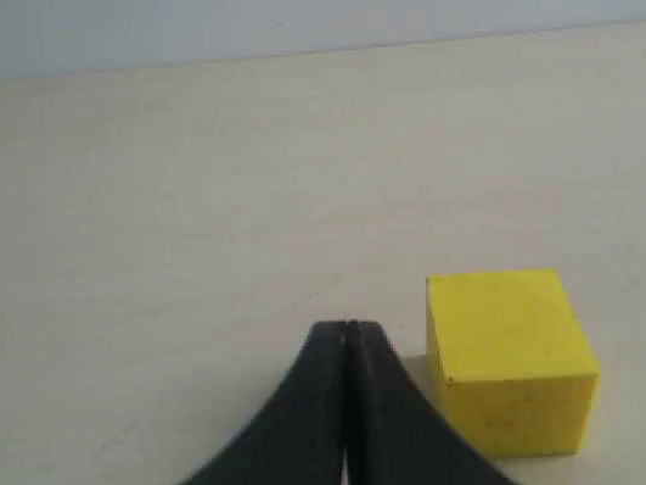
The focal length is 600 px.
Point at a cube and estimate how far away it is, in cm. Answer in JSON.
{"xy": [511, 358], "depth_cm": 24.2}
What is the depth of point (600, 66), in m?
0.54
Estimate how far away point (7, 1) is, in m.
0.59
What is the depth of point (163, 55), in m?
0.64
